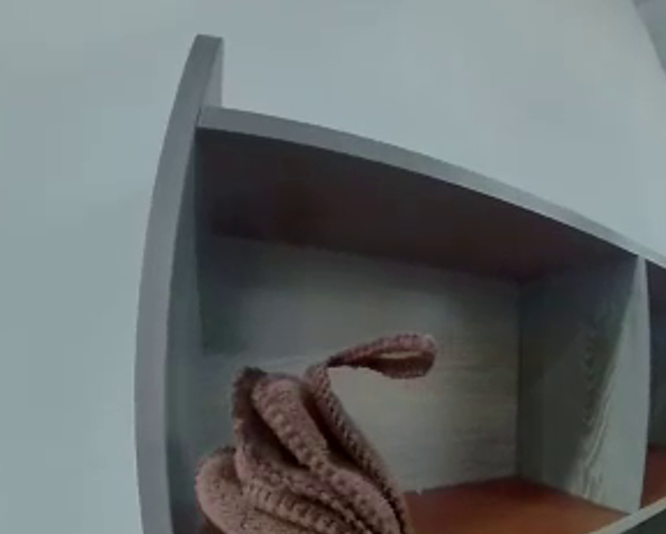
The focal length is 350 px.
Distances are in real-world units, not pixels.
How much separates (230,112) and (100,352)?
0.192m

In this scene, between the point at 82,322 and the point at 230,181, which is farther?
the point at 82,322

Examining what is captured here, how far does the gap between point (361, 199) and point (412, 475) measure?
0.747ft

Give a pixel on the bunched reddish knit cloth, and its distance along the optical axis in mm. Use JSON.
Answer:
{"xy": [315, 481], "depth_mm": 79}

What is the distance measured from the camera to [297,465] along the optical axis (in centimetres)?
8.4

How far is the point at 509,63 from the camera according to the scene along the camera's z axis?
45.2 cm

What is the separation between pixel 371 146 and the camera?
0.573 feet

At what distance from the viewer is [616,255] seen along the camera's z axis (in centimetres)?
23.2

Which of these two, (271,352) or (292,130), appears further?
(271,352)

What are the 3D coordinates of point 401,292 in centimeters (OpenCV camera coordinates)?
(5.9, 2.1, 30.1)

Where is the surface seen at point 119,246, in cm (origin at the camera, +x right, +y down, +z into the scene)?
(-16.4, -2.2, 25.9)

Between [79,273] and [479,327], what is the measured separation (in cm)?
34.7

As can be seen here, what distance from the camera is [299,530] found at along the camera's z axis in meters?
0.075

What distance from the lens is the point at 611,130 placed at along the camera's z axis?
50.0cm

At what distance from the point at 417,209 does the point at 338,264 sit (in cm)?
9.4

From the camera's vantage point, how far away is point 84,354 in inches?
9.04

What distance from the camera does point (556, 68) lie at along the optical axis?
19.39 inches

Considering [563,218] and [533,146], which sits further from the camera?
[533,146]
